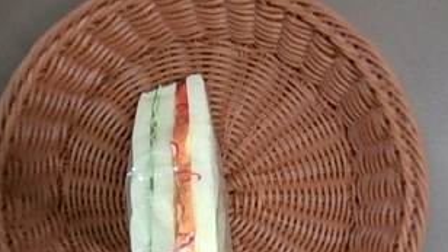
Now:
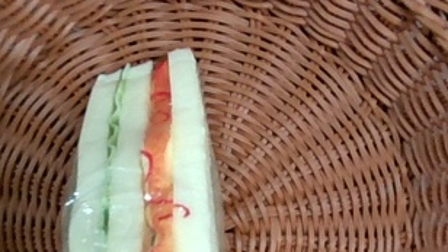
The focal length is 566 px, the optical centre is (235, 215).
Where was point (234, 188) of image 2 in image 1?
[233, 164]
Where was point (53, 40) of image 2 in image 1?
[110, 70]
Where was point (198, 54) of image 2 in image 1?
[206, 76]
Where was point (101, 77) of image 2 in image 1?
[143, 95]
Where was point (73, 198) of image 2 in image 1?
[131, 171]
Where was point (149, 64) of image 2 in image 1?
[174, 85]
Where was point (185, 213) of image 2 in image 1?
[198, 177]
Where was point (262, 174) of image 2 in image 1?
[251, 153]
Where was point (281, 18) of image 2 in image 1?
[260, 49]
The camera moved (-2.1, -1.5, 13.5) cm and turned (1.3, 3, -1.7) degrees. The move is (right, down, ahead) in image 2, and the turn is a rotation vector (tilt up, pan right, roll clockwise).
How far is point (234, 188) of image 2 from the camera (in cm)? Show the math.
Match in image 1: (233, 164)
Lens distortion: small
Corrected for the turn = (233, 164) rotated by (-1.3, -3, 1.7) degrees = (205, 176)
Parallax in x = 205 - 234 = -29 px
Pixels from centre = 205 - 235 = -30 px
Depth = (focal length × move right - pixels from centre × move ahead) / parallax = (566 × (-2.1) - (-30) × 13.5) / (-29) = (-1188.6 - (-405)) / (-29) = -783.6 / (-29) = 27.0 cm
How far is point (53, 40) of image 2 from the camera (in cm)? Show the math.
Match in image 1: (110, 70)
Lens distortion: small
Corrected for the turn = (110, 70) rotated by (-1.3, -3, 1.7) degrees = (84, 78)
Parallax in y = 78 - 40 = 38 px
Pixels from centre = 78 - 215 = -137 px
Depth = (focal length × move down - pixels from centre × move ahead) / parallax = (566 × (-1.5) - (-137) × 13.5) / 38 = (-849 - (-1849.5)) / 38 = 1000.5 / 38 = 26.3 cm
